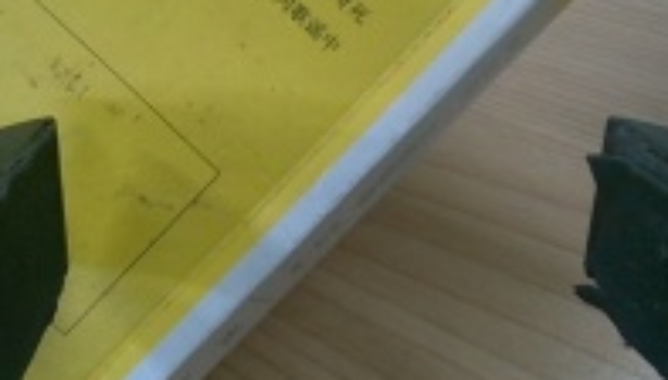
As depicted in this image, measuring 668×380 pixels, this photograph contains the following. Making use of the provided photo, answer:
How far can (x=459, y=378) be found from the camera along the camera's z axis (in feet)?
0.501

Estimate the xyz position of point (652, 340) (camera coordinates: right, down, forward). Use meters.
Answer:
(0.033, 0.016, 0.083)

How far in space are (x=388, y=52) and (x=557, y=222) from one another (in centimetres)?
7.3

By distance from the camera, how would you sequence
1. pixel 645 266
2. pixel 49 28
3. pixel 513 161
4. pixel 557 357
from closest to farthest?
1. pixel 645 266
2. pixel 49 28
3. pixel 557 357
4. pixel 513 161

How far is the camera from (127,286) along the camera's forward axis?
4.67 inches

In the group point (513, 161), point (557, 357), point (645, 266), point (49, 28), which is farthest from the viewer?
point (513, 161)

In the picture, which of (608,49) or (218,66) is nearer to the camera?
(218,66)

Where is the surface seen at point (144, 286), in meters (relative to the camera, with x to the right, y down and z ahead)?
(-0.031, 0.016, 0.119)

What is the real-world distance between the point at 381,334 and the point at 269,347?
0.025 m

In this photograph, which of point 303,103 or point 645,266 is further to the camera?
point 303,103

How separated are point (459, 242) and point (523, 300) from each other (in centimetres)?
2.0

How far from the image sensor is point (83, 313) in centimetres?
11.8

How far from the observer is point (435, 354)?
15.7 cm

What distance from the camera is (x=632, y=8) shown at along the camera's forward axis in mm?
203

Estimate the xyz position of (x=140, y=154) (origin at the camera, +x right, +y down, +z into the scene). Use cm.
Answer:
(-3.1, -0.6, 11.4)

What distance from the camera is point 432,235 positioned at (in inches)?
6.86

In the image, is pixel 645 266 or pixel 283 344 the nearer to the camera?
pixel 645 266

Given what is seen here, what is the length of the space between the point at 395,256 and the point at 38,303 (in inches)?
4.12

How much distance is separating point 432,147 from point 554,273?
1.80 inches

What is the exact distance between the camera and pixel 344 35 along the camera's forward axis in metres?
0.114

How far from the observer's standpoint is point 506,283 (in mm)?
162

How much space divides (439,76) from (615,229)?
0.029 metres

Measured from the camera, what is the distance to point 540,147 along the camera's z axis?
7.18 inches
